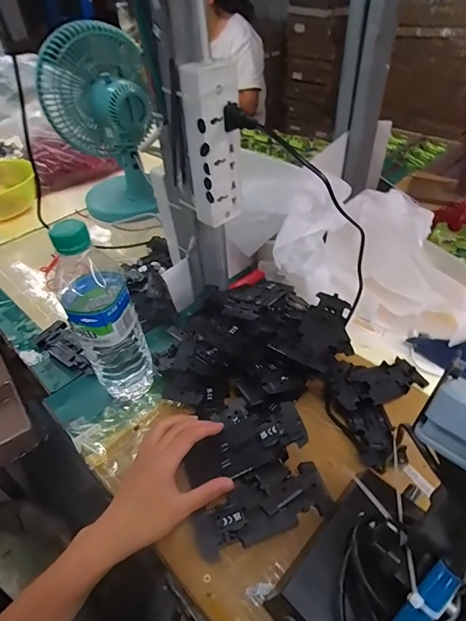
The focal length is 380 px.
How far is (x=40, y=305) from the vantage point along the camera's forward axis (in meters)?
0.601

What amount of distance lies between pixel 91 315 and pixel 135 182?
1.692 ft

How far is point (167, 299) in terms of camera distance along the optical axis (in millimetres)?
559

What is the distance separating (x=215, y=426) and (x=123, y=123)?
0.554m

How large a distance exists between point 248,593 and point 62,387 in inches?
12.20

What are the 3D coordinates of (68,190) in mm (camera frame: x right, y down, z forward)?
(-382, -278, 888)

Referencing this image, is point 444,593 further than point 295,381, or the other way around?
point 295,381

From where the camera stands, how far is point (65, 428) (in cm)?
44.3

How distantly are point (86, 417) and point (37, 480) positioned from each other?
92.4 centimetres

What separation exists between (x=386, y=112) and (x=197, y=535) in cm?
273.7

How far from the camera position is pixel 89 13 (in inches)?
70.86

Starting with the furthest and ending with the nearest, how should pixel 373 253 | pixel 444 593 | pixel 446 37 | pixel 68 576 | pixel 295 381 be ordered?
pixel 446 37 → pixel 373 253 → pixel 295 381 → pixel 68 576 → pixel 444 593

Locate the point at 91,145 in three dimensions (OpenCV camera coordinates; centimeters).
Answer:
(-30.6, -35.6, 82.4)

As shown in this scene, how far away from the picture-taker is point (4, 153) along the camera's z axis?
1.060 m

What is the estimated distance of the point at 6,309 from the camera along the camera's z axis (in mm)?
597

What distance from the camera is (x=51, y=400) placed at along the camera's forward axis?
18.33 inches

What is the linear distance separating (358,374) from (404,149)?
119.7 cm

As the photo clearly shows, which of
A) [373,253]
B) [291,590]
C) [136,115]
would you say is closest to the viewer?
[291,590]

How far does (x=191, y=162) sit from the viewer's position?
41.5 centimetres

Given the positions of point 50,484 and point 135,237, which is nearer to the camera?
point 135,237

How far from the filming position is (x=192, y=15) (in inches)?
13.75

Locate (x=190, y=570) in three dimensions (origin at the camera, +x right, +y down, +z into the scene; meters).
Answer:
(-0.037, 0.226, 0.332)

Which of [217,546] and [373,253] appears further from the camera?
[373,253]
